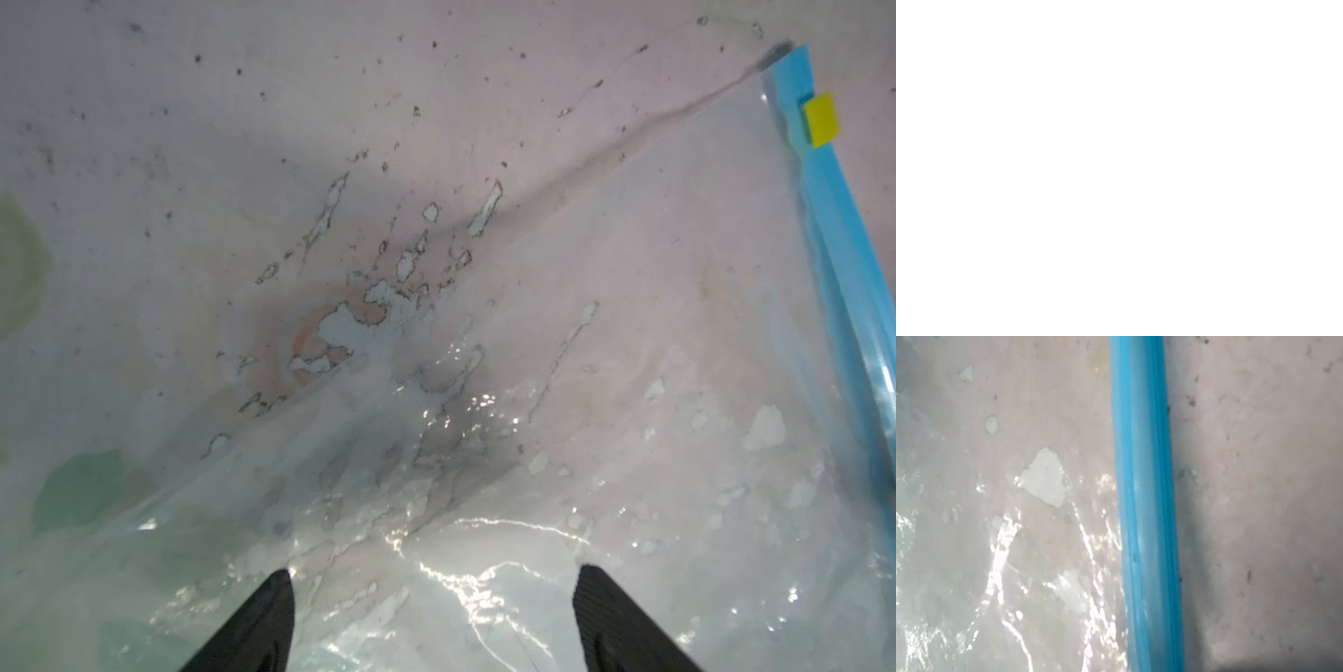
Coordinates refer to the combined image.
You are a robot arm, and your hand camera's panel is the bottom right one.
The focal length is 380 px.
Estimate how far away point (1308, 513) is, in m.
0.082
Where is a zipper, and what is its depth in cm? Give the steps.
Position in the image: (1136, 371)
Edge pixels: (1116, 476), (1172, 473)
Span in pixels = sqrt((1172 - 1116)^2 + (476 - 473)^2) = 56 px
Physical span: about 1.5 cm
Distance from the camera = focal length * physical span / span in pixels = 380 * 1.5 / 56 = 10.2 cm
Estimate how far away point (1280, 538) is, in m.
0.085
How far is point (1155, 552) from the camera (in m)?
0.097
